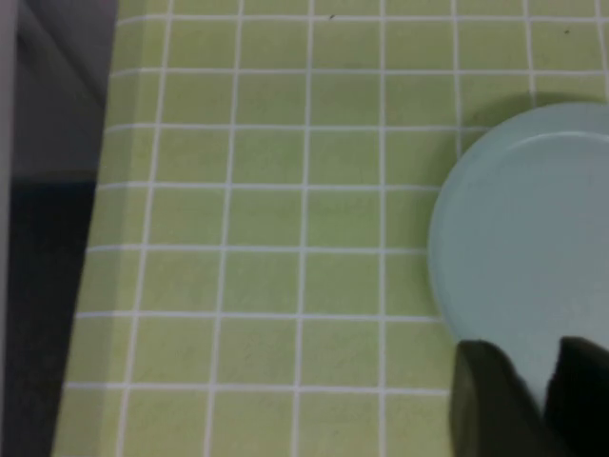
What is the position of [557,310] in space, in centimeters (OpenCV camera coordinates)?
(14.7, 4.3, 33.3)

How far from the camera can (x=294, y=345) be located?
0.33m

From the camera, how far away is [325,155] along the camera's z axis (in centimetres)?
36.3

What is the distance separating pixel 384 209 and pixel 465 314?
0.255 feet

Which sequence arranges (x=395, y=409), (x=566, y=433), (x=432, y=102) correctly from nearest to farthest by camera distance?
(x=566, y=433)
(x=395, y=409)
(x=432, y=102)

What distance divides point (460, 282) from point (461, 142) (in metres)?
0.09

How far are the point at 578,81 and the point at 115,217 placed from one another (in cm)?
30.6

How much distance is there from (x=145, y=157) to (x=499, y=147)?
0.22 metres

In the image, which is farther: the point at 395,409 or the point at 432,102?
the point at 432,102

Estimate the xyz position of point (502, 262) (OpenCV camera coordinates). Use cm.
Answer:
(12.0, 1.5, 34.2)

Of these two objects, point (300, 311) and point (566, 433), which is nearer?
point (566, 433)

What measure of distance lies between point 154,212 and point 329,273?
0.11 metres

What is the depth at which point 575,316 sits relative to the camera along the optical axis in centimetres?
33.2

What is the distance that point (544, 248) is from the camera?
343 mm

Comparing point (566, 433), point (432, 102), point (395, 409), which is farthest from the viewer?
point (432, 102)

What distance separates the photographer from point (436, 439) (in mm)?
315

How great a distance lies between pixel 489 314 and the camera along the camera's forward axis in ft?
1.09

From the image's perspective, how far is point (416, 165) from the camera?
14.17 inches

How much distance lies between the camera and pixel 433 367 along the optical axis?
1.067ft

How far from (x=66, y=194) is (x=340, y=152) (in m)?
0.45

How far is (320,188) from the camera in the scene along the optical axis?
14.07 inches

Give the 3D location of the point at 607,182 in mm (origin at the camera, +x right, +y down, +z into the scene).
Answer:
(187, -33, 353)
